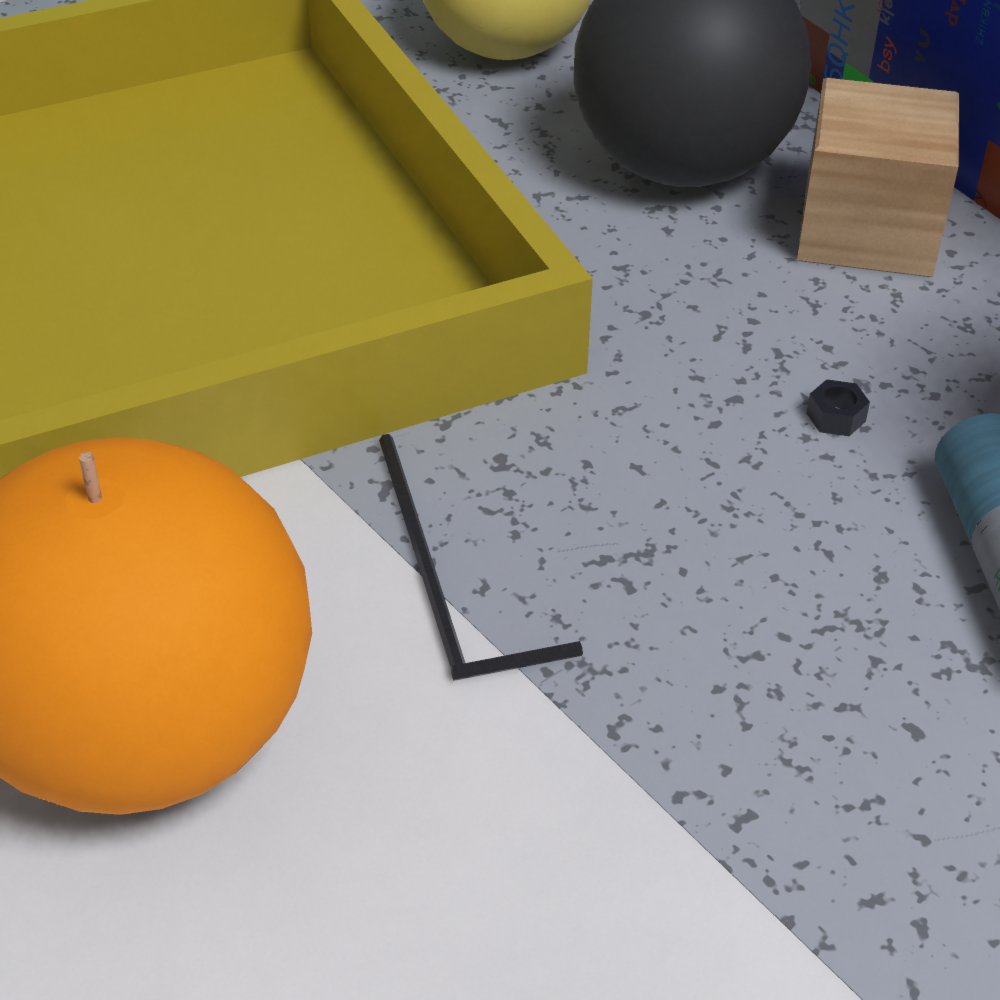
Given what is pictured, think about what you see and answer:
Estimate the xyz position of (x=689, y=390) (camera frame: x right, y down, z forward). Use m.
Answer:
(0.048, -0.028, 0.435)

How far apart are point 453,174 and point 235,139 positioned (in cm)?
8.4

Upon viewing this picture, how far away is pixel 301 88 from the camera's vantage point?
1.748ft

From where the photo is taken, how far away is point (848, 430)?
1.383ft

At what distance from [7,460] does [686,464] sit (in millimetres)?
158

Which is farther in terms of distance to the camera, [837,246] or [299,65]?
[299,65]

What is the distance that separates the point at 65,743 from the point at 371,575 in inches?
4.02

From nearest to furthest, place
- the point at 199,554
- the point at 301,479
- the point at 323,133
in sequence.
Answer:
the point at 199,554, the point at 301,479, the point at 323,133

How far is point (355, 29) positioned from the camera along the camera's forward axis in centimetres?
50.5

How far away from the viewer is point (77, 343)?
44.2cm

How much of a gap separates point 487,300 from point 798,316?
9.4cm

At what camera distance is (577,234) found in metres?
0.484

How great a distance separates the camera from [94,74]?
20.64 inches

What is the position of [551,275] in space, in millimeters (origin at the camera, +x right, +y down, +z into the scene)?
(13, -55, 420)

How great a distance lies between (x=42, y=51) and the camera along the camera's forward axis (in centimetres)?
51.2

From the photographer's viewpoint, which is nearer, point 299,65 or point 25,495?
point 25,495

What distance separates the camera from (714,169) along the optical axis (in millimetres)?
475
